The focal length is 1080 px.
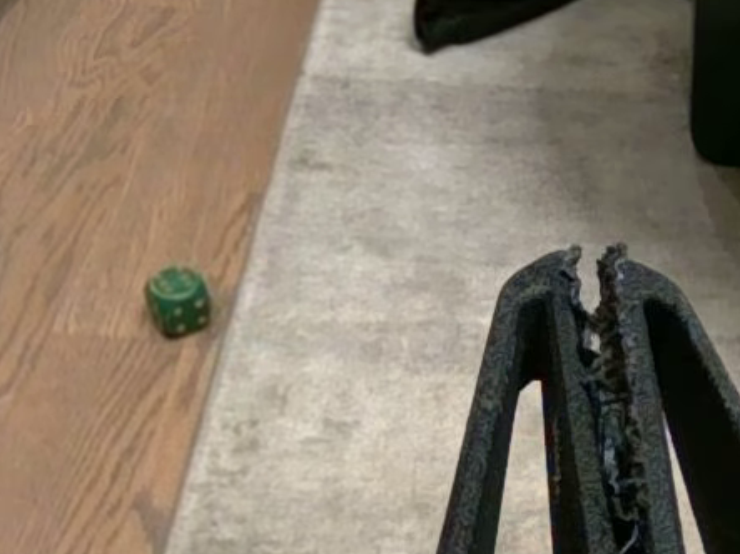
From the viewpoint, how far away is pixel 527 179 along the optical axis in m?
1.206

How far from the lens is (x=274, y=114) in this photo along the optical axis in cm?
130.9

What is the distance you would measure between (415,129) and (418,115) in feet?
0.086

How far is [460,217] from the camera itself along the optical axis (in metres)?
1.160

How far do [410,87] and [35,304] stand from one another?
20.76 inches

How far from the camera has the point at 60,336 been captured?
3.396 ft

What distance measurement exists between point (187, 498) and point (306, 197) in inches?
15.93

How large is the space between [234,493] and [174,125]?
1.772 ft

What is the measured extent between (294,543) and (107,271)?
38.2 cm

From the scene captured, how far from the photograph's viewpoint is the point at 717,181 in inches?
47.41

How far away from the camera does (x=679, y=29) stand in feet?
4.790

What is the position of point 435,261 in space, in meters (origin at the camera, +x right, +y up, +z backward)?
(0.065, 0.016, -1.108)

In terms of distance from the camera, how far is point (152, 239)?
114.0 centimetres

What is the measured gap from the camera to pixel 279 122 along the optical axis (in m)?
1.297

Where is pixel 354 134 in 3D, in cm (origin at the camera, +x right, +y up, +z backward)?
(-1.7, 16.4, -127.5)

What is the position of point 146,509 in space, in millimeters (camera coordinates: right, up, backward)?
(-178, -186, -886)

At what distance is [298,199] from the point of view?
118.2cm
